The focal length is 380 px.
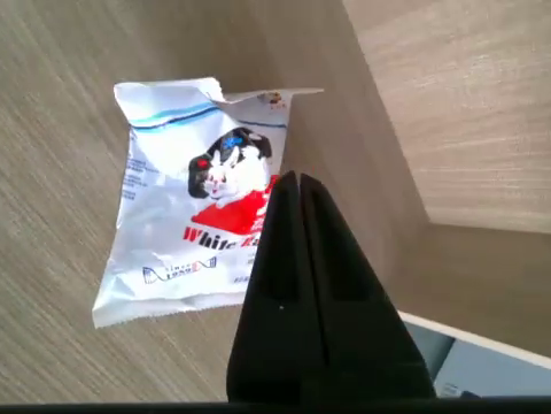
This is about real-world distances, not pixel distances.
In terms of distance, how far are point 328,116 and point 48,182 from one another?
0.27 metres

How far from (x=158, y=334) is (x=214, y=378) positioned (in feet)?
0.22

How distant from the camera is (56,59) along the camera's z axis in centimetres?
23.8

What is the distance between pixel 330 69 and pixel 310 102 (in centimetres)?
4.5

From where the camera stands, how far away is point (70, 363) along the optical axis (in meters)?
0.25

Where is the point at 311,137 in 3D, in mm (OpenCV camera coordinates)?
(36, -70, 379)

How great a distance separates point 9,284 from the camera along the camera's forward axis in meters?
0.23

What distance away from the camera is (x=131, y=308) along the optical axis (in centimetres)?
24.7

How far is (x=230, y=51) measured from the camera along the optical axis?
1.032 ft

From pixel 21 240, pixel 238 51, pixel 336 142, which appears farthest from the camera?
pixel 336 142

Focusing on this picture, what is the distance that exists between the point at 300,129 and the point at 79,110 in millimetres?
197

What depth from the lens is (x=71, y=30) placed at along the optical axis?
242 millimetres

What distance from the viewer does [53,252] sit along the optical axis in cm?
24.3

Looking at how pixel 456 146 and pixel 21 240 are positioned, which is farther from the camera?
pixel 456 146

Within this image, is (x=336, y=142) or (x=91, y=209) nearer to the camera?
(x=91, y=209)

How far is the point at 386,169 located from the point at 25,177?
14.43 inches

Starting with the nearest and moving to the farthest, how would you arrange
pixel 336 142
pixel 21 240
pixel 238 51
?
pixel 21 240, pixel 238 51, pixel 336 142

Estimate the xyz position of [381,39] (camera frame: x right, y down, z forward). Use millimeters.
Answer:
(111, -175, 394)

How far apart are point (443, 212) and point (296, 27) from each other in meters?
0.30

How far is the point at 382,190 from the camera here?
453 mm

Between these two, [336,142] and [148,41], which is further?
[336,142]

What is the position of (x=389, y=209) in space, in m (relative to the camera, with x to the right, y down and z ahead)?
(0.139, 0.004, 0.463)

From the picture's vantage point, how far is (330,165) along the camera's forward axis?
397mm
